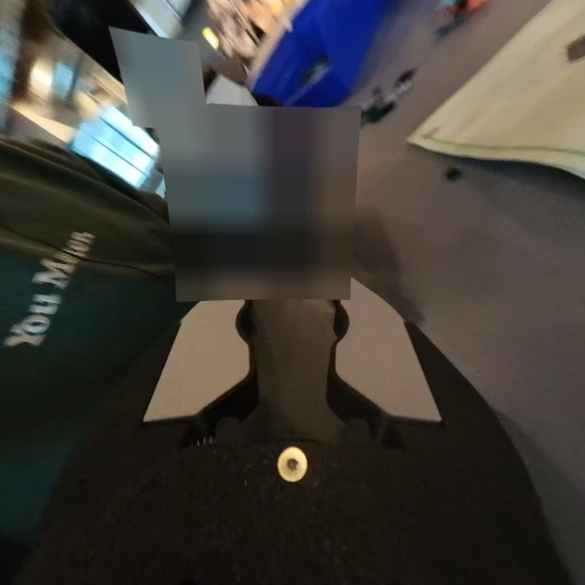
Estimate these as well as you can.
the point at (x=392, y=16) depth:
16.7 in.
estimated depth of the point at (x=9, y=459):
6.0 in.
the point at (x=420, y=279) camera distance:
6.7 in.
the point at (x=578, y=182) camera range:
5.3 in.
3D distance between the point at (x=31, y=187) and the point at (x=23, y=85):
234.0 in.
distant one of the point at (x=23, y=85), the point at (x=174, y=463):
The point at (x=23, y=85).
